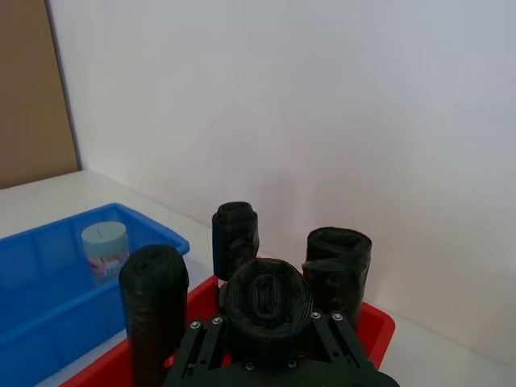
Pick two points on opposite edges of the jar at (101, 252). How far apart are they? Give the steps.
Real size: about 4.8 cm
Endpoints: (86, 257), (127, 244)
Size in the image = sqrt((127 - 86)^2 + (257 - 244)^2) = 43 px
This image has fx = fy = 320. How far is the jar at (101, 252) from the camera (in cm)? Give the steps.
Distance = focal length * real size / size in the image = 320 * 4.8 / 43 = 35.7 cm
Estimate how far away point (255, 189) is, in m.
0.475
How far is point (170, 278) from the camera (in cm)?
19.4
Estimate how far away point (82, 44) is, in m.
0.630
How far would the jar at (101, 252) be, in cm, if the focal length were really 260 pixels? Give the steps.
Distance = focal length * real size / size in the image = 260 * 4.8 / 43 = 29.0 cm
